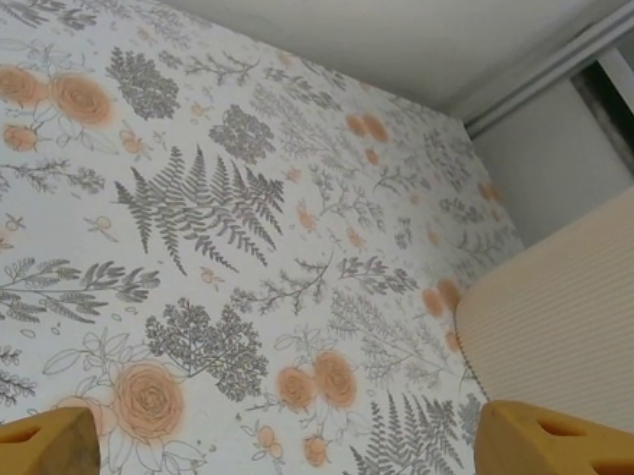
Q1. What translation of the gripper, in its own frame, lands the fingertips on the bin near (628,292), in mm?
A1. Right 272 millimeters, down 169 millimeters, forward 310 millimeters

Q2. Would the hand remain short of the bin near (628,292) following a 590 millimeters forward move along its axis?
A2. No

